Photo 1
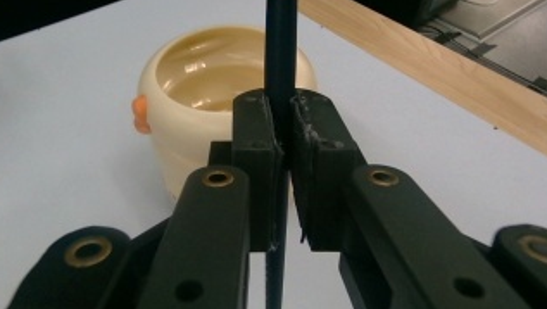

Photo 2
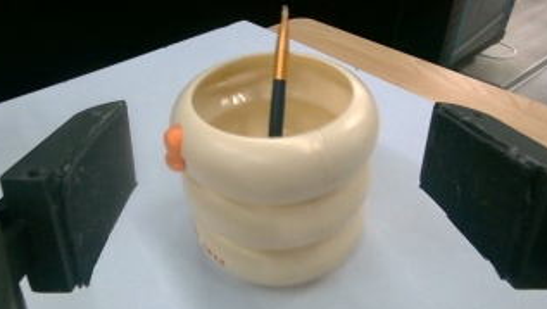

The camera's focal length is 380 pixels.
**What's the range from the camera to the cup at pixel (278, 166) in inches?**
6 inches

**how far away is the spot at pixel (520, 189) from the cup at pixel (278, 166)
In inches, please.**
4 inches

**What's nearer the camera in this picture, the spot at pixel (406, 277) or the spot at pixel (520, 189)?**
the spot at pixel (520, 189)

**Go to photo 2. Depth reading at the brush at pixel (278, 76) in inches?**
8 inches

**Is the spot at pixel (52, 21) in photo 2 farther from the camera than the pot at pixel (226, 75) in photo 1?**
yes

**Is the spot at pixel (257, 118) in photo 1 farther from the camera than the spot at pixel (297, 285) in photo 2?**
no

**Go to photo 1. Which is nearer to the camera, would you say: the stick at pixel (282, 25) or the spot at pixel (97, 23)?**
the stick at pixel (282, 25)

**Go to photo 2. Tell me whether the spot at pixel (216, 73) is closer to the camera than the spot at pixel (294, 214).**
no

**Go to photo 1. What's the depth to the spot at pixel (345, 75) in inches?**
14 inches

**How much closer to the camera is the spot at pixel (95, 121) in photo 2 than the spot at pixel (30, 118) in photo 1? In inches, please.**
9 inches

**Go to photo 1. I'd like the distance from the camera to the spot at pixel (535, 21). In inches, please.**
66 inches

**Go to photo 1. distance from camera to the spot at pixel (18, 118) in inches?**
12 inches

